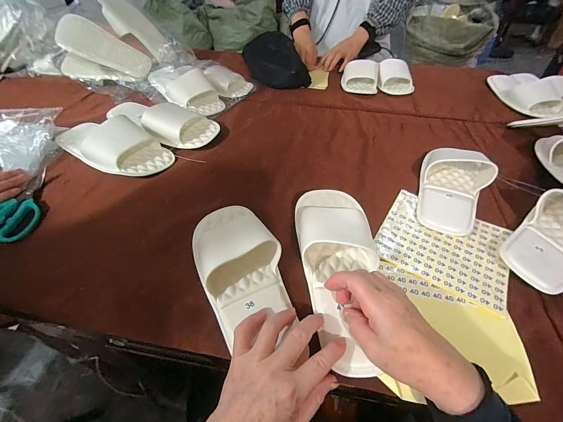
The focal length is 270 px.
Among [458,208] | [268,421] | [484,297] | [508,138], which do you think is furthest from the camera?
[508,138]

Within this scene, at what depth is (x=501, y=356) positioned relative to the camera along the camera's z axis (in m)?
0.282

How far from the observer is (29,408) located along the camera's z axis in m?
0.867

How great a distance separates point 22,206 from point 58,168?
0.323 feet

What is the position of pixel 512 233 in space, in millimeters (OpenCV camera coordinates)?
(343, 33, 395)

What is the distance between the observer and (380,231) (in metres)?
0.401

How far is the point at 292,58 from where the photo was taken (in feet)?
2.452

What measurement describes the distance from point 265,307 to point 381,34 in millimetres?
911

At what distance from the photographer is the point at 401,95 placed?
74.6 cm

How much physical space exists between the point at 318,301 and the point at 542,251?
1.037ft

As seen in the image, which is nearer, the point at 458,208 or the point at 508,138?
the point at 458,208

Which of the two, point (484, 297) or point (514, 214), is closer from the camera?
point (484, 297)

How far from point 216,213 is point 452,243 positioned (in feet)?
1.149

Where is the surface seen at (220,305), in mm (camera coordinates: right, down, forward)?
(-72, 110, 311)

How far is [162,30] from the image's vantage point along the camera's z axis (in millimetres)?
787

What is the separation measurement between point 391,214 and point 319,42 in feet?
2.516

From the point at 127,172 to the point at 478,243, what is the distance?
0.577 m

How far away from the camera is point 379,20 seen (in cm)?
81.3

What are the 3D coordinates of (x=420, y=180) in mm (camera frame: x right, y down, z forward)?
(249, -55, 477)

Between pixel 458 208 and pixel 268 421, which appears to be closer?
pixel 268 421

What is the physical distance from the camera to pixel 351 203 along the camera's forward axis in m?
0.395

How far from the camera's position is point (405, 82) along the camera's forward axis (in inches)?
29.81

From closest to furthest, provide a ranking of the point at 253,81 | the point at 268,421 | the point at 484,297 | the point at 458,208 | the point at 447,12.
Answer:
the point at 268,421, the point at 484,297, the point at 458,208, the point at 253,81, the point at 447,12
